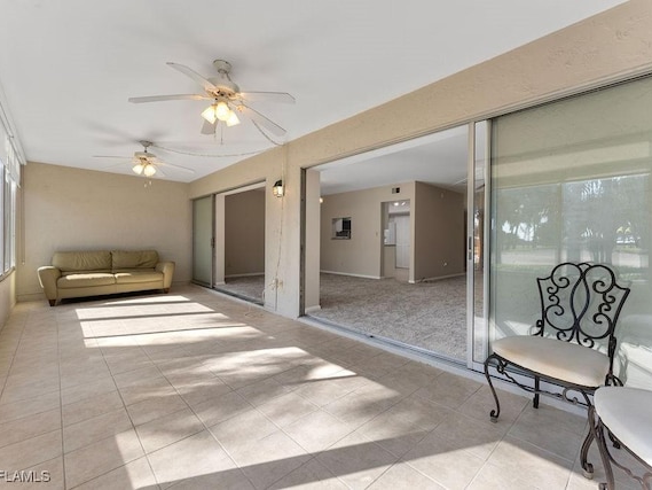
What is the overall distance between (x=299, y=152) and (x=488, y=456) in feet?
12.4

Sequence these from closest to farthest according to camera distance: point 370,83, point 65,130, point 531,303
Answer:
point 531,303 < point 370,83 < point 65,130

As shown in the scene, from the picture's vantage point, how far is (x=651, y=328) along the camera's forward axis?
1703 millimetres

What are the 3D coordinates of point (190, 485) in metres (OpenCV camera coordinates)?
(-0.61, 1.09, 1.37)

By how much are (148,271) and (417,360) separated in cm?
569

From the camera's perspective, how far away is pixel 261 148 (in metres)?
4.69

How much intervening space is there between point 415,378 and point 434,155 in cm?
398

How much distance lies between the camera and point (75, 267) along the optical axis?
5.75 metres

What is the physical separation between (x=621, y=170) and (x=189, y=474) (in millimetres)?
2968

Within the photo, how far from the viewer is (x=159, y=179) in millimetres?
6993

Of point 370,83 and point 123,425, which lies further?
point 370,83

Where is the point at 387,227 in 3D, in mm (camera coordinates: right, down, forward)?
(1818, -506, 8560)

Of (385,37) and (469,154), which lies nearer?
(385,37)

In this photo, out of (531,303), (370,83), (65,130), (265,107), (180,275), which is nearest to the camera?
(531,303)

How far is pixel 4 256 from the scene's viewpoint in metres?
4.28

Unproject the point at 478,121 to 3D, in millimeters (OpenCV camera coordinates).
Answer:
(1257, -1018, 2389)

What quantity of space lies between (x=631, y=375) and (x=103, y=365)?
13.0 ft

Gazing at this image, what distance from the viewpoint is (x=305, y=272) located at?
14.4 ft

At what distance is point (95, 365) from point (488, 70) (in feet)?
13.6

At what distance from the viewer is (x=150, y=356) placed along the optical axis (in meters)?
2.91

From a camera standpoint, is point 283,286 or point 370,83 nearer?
point 370,83

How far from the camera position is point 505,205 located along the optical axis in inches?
90.7

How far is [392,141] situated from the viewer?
3.01 metres
